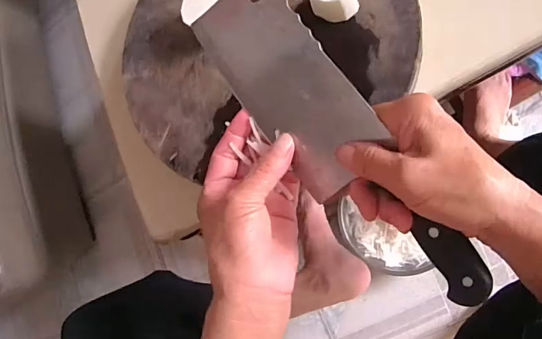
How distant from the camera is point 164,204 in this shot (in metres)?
0.475

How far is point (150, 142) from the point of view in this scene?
419 millimetres

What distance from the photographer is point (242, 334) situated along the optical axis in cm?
26.6

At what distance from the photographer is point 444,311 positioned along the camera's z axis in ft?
2.538

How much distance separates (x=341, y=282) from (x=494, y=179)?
0.465 m

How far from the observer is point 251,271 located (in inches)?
10.42

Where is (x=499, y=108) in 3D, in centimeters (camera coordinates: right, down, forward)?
(37.5, -10.3, 62.8)

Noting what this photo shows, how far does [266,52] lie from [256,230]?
4.80 inches

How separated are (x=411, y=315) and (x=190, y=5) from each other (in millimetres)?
704

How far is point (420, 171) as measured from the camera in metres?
0.221

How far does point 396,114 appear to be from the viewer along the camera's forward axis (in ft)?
0.808

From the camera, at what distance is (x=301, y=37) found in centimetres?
27.2

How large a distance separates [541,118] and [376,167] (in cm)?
71.8

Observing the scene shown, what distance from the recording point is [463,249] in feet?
0.805

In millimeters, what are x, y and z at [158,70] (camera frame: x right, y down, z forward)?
(-118, -104, 430)

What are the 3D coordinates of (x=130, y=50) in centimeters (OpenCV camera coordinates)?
(-15.5, -13.3, 44.5)
